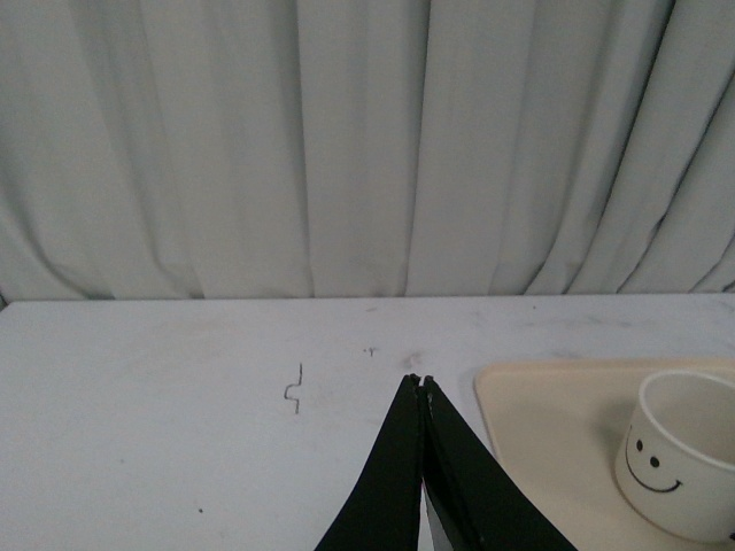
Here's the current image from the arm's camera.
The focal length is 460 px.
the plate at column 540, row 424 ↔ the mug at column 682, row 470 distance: 0.133 meters.
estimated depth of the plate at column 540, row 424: 0.423 meters.
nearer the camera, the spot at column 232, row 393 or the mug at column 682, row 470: The mug at column 682, row 470.
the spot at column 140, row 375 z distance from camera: 0.480 meters.
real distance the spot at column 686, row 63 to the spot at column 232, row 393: 0.549 meters.
